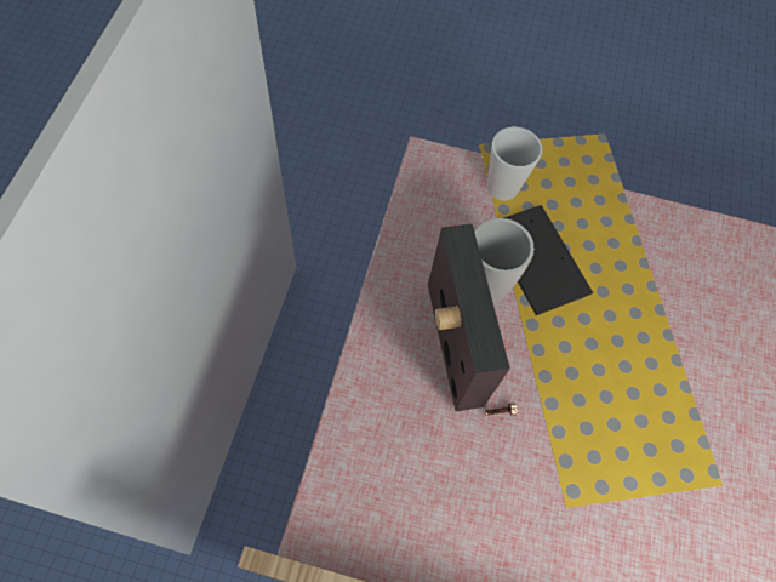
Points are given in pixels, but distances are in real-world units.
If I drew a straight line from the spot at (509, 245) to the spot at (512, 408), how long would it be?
0.23m
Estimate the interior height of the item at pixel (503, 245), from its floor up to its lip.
0.12m
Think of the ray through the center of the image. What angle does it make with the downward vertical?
25°
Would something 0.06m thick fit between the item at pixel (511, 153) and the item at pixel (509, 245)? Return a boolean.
true
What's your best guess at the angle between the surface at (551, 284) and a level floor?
0°
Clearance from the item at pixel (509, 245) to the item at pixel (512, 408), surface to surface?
0.15m
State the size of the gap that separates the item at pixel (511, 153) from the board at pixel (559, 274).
0.03m
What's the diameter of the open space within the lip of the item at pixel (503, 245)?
0.08m
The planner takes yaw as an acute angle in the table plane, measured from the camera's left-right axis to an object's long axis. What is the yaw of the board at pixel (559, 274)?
67°
